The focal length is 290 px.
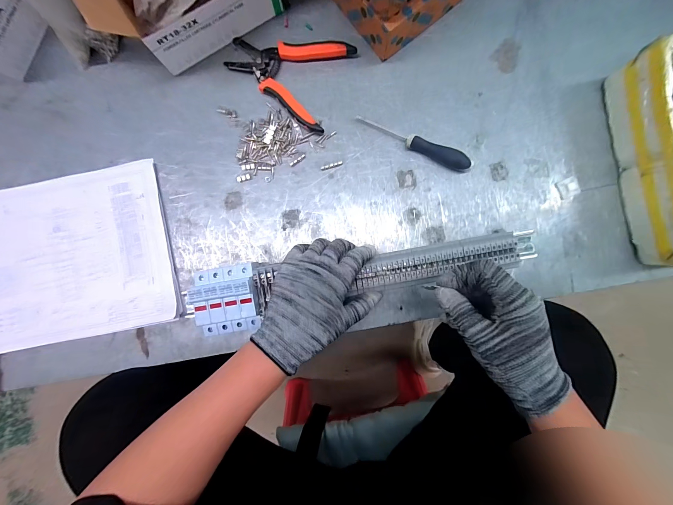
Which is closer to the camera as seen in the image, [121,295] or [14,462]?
[121,295]

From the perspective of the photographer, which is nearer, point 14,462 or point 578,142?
point 578,142

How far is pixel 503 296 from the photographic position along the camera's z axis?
0.242 metres

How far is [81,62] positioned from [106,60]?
0.095 ft

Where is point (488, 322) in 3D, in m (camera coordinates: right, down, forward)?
(0.132, 0.060, 0.249)

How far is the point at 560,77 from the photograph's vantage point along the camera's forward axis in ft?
1.243

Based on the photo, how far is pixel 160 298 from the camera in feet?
1.223

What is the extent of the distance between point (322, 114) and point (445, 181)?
0.609ft

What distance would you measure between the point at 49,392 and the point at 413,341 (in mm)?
1032

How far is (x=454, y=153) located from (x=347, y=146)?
0.452ft

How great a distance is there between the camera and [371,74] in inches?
15.39

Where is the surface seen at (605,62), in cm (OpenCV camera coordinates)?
(35.0, -24.7, 37.4)

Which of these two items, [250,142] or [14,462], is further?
[14,462]

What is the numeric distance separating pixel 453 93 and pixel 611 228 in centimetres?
27.0

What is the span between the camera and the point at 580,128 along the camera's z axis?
379 millimetres

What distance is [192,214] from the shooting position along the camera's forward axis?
38.6 centimetres

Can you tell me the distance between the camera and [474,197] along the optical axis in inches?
14.94

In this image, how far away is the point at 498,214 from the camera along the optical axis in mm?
378

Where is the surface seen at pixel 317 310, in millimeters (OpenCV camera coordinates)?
(-18, 57, 283)

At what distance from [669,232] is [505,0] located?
1.147ft

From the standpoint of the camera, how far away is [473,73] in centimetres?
38.3
